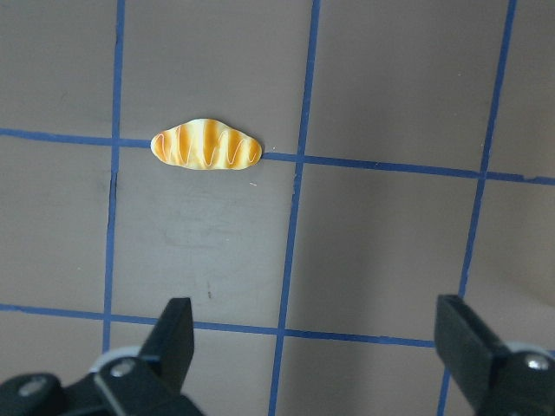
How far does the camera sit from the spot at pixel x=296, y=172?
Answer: 52.6 cm.
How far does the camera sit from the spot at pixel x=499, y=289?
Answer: 55.0 cm.
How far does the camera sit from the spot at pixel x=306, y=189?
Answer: 53.0 cm.
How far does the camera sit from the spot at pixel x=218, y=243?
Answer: 54.1 cm.
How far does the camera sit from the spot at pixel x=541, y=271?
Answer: 54.6 cm.
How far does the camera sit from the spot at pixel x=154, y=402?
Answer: 8.0 cm.
